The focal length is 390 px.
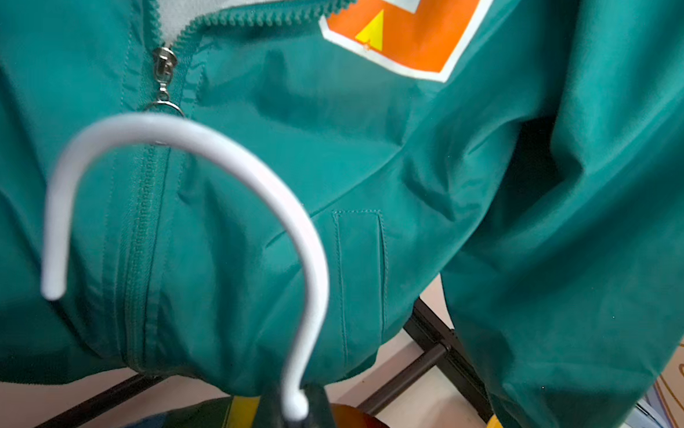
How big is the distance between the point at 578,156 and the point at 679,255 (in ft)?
0.18

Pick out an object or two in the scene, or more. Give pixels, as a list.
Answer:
- white coated hanger (267, 183)

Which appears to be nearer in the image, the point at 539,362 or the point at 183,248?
the point at 183,248

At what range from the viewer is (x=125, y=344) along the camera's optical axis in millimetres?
203

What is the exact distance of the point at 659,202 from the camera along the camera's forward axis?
0.17 m

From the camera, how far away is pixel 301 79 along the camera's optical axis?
0.486 ft

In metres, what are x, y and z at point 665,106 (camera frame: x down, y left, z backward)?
(-0.034, -0.106, -0.144)

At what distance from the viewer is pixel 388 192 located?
18.7cm

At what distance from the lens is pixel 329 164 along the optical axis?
168 millimetres

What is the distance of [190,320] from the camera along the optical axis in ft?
0.63

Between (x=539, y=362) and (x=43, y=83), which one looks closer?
(x=43, y=83)

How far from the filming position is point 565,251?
0.634 feet

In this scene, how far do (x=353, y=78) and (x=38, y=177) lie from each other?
0.465ft

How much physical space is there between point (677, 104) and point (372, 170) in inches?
4.19

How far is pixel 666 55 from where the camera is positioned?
0.446 ft

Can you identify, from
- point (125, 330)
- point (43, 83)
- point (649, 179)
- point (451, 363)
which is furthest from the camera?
point (451, 363)

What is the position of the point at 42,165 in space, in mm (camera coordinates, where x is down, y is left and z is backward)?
(-19, 124, -145)

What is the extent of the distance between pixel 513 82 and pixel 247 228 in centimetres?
12.0
